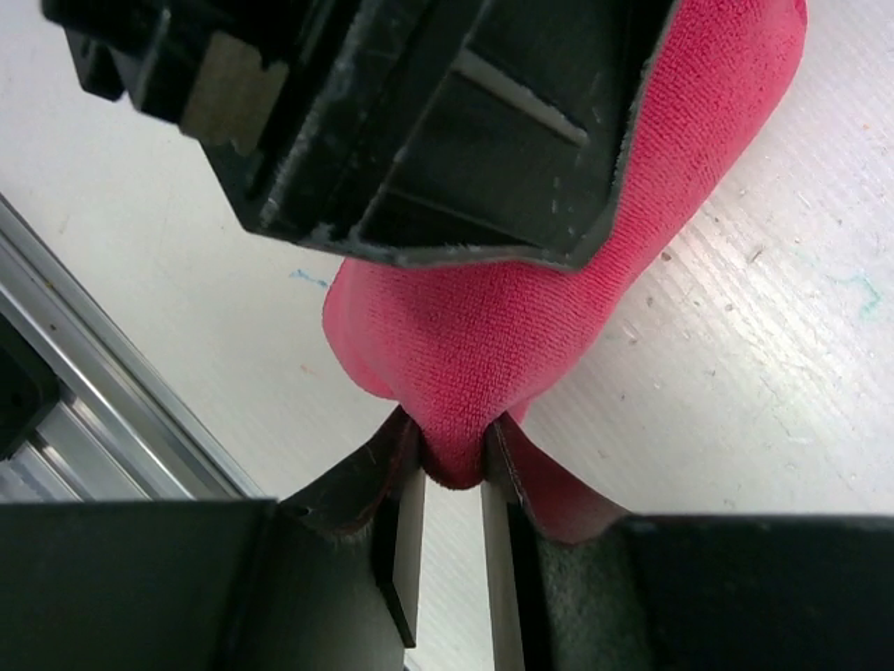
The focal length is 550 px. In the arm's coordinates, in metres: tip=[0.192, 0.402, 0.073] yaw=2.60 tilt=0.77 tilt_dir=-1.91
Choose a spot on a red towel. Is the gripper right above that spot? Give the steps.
Red towel: at (457, 343)
Spot straight below the gripper: (453, 410)
Offset right in the picture ≈ 0.006 m
Offset up in the picture ≈ 0.022 m
Picture right, in the arm's axes = (cos(yaw), sin(yaw)) = (cos(2.60), sin(2.60)) = (-0.857, 0.516)
Picture up, in the arm's axes = (-sin(yaw), cos(yaw)) = (-0.516, -0.857)
Move = offset right × picture right + offset up × picture up = 0.006 × (-0.857, 0.516) + 0.022 × (-0.516, -0.857) = (-0.016, -0.016) m
Target = tip + move = (0.192, 0.402) + (-0.016, -0.016) = (0.176, 0.386) m
Distance to move = √((-0.016)² + (-0.016)²) = 0.023 m
Lined up (within 0.02 m)? 0.023 ≥ 0.02, so no
